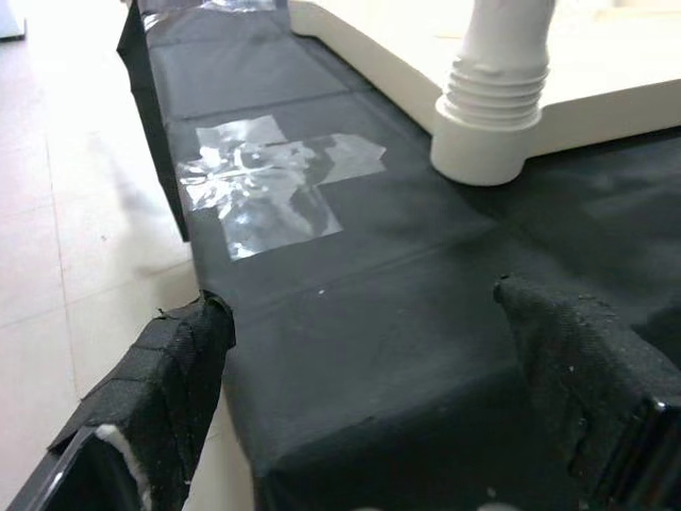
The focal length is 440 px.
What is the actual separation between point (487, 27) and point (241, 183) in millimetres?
148

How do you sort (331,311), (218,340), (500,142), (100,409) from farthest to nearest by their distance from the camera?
(500,142) > (331,311) > (218,340) > (100,409)

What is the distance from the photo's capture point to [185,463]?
0.253 ft

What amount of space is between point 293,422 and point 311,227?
0.331 ft

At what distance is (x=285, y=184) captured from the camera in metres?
0.244

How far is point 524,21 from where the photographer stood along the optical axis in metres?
0.183

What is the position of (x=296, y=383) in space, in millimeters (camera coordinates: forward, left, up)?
(151, 17, -46)

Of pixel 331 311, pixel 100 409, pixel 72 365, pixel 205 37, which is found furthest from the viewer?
pixel 72 365

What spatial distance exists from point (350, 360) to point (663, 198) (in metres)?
0.192

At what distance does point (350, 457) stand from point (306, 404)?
0.89 inches

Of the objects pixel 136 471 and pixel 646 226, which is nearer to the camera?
pixel 136 471

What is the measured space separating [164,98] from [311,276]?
0.246m

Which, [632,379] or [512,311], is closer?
[632,379]

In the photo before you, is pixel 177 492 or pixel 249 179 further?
pixel 249 179

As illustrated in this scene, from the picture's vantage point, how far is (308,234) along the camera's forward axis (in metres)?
0.211

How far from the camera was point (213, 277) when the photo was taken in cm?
19.3

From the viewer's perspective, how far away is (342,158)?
264 mm

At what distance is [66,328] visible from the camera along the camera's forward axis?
1113mm

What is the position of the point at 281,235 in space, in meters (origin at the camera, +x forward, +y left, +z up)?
(0.211, 0.031, 0.009)

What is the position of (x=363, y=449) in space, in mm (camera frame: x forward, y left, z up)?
(142, -6, -65)

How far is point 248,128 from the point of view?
0.982 feet

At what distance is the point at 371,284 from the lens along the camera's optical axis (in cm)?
18.5
